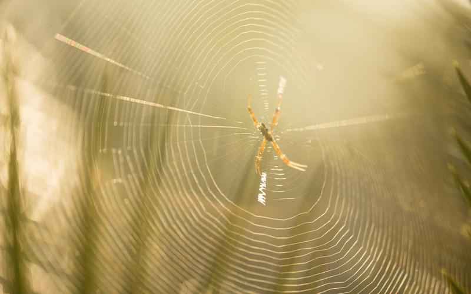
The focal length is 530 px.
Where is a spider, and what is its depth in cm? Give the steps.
Position in the image: (270, 134)
Opposite edges: (261, 173), (279, 77)
Size in pixels = √((279 − 261)² + (173 − 77)²) = 98 px
True size ≈ 3.5 cm
Depth = focal length × true size ÷ size in pixels = 530 × 3.5 ÷ 98 = 18.9 cm
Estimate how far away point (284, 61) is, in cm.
19.1
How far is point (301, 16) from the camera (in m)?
0.17
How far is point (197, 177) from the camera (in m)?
0.15
